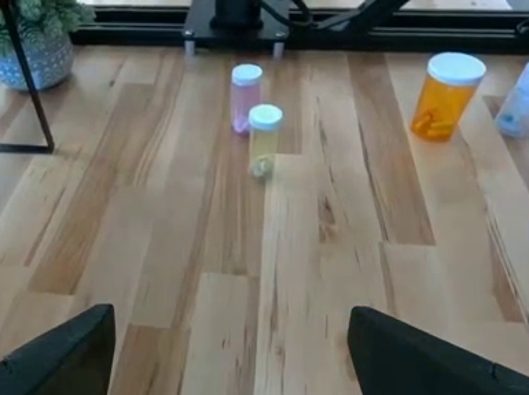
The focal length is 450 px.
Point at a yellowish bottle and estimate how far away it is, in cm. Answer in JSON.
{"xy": [455, 69], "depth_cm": 37.5}
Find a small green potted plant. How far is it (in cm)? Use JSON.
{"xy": [52, 54], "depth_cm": 46.5}
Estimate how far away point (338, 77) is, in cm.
49.5
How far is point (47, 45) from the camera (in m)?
0.452
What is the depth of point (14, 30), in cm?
34.2
